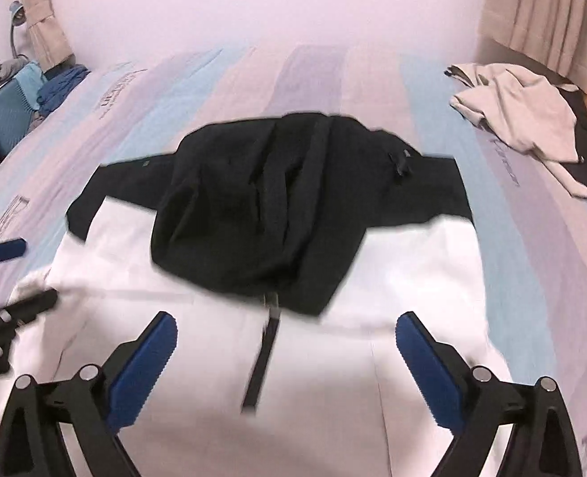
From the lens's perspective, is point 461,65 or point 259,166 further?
point 461,65

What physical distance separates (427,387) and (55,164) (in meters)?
0.76

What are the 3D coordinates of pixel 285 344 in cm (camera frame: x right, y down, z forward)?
(-0.6, 8.9, 22.1)

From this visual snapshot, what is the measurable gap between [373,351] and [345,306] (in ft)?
0.16

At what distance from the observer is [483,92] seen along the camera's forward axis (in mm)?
487

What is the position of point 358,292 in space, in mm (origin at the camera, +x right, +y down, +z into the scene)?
(59, 49, 247)

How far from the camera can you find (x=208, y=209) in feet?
0.86

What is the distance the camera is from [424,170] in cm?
29.8

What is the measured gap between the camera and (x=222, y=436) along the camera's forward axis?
0.17 meters

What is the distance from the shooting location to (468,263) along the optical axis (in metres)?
0.23

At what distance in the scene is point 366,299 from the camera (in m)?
0.24

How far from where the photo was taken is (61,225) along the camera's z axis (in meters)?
0.34

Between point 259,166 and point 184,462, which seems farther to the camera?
point 259,166

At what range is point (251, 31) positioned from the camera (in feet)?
2.27

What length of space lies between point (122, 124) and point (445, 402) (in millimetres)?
725

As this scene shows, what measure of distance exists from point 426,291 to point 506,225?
0.24 metres

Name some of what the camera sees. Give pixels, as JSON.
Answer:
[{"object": "bed", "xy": [548, 261]}]

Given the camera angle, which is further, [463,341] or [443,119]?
[443,119]
